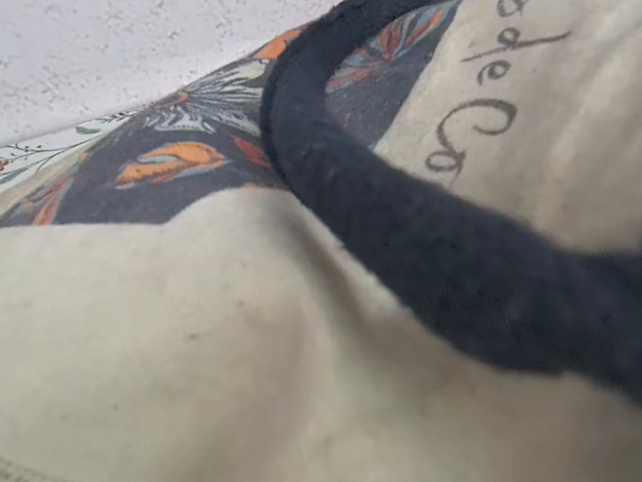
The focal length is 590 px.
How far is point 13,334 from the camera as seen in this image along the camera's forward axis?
108 mm

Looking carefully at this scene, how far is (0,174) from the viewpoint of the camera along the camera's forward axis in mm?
453

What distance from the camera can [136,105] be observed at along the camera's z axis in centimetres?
55.0

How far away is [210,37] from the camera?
54.3 centimetres

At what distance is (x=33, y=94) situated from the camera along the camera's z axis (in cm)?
50.6

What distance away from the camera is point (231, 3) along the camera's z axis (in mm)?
534

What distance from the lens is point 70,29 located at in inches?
19.25

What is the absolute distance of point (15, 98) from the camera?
0.502 meters
